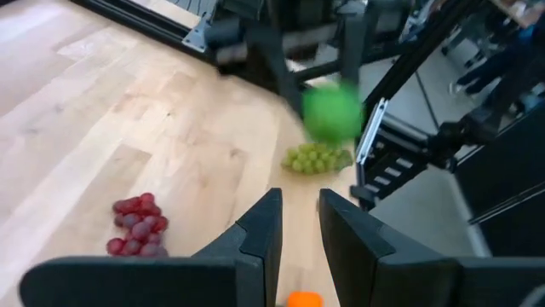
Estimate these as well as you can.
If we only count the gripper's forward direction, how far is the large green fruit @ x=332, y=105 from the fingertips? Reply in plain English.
Approximately 10.5 cm.
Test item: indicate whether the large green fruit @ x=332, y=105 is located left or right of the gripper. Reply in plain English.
Looks like right.
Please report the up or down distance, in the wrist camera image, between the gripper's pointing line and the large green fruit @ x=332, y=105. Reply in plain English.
Around 2.2 cm up, I think.
